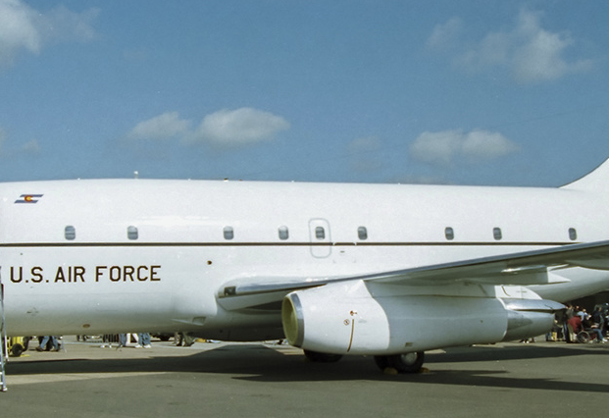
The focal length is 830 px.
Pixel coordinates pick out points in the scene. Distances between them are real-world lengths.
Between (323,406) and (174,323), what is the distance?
19.4ft

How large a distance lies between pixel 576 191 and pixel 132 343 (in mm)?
18257

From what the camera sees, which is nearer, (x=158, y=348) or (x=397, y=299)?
(x=397, y=299)

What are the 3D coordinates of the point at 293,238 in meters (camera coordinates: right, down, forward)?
(-0.22, 0.63, 17.35)

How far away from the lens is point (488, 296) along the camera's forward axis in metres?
16.3

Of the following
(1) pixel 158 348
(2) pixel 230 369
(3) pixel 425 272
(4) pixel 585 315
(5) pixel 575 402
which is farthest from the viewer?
(4) pixel 585 315

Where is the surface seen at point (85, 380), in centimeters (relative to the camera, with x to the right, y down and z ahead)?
(-416, 327, 1584)

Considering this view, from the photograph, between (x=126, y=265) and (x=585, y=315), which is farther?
(x=585, y=315)

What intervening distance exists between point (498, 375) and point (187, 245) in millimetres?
6677

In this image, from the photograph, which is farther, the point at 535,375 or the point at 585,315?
the point at 585,315

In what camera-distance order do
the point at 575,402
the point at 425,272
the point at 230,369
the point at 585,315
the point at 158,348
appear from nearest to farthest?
the point at 575,402 → the point at 425,272 → the point at 230,369 → the point at 158,348 → the point at 585,315

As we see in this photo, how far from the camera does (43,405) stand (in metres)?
12.2

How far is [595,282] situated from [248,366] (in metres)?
8.53

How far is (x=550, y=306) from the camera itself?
54.5ft

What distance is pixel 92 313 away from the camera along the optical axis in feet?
52.9

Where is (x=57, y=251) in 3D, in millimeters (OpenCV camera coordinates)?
(-4620, 815, 15778)

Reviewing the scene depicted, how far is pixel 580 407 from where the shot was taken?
11.4 metres

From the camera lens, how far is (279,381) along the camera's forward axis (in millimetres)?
15463

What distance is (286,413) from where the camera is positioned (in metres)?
11.2

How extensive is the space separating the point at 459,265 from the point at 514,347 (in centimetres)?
1150

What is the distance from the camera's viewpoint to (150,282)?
16.2m

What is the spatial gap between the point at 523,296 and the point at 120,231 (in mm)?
8204

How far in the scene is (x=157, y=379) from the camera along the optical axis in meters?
15.8
